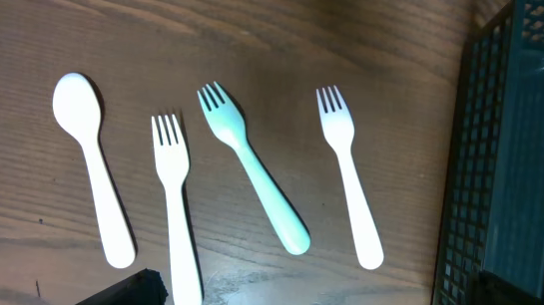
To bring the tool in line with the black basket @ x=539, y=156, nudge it right.
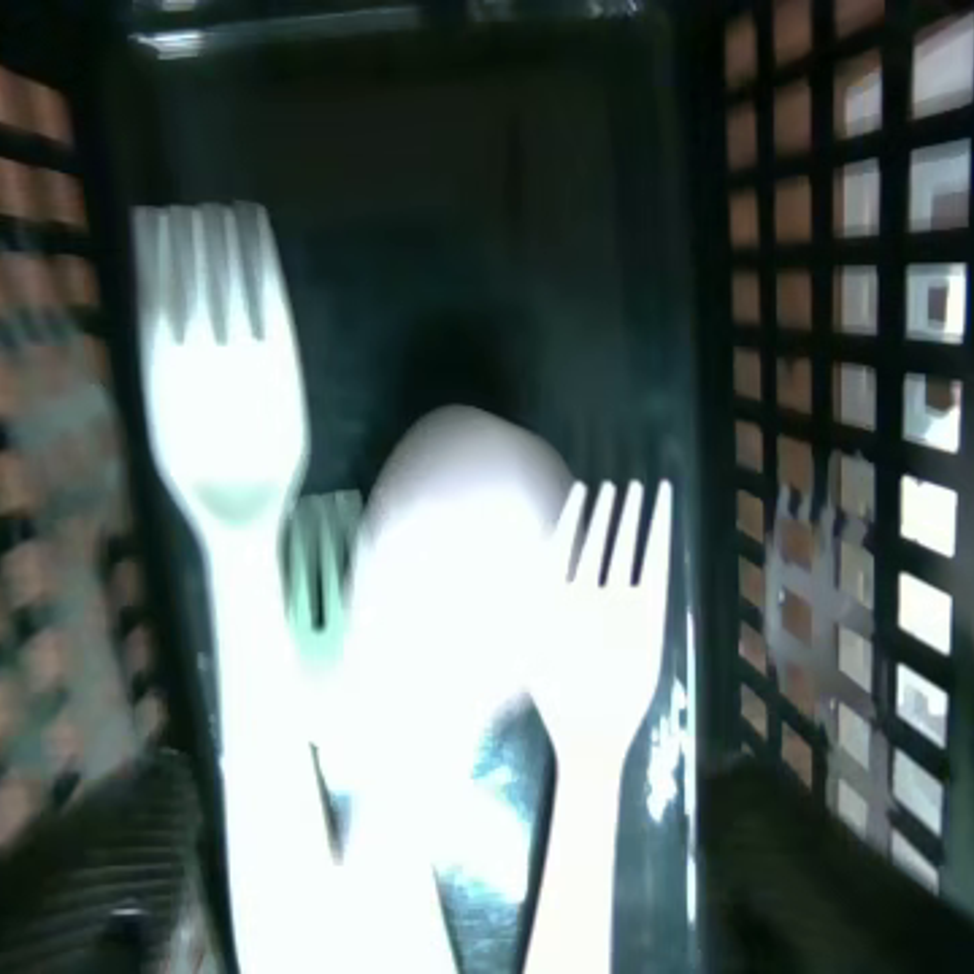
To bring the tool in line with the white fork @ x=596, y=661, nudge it right.
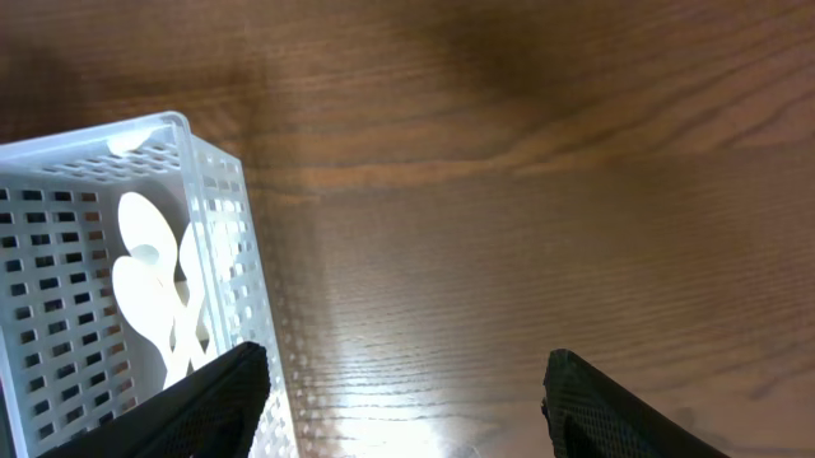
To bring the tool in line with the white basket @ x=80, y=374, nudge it left.
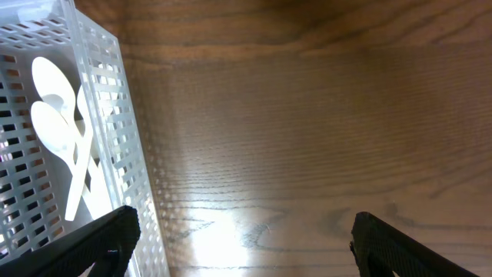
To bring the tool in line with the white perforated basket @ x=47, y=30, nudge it left.
